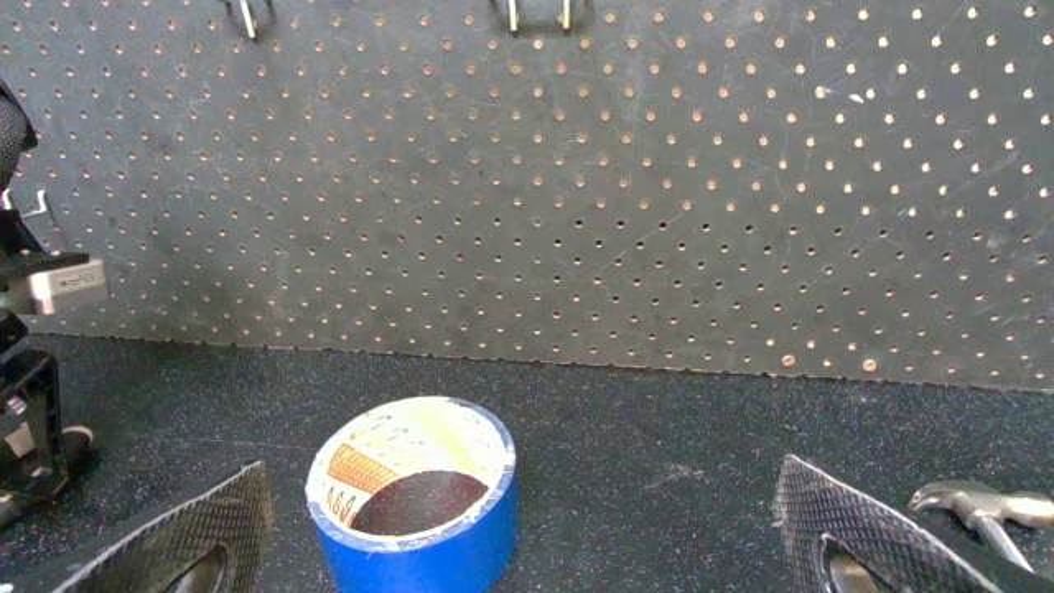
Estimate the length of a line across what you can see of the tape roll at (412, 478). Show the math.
Physical span ≈ 8.8 cm
Opposite edges: (307, 494), (514, 494)
Span in pixels = 514 - 307 = 207 px
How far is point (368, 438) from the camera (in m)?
0.261
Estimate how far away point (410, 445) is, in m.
0.279
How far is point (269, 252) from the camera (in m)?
0.371
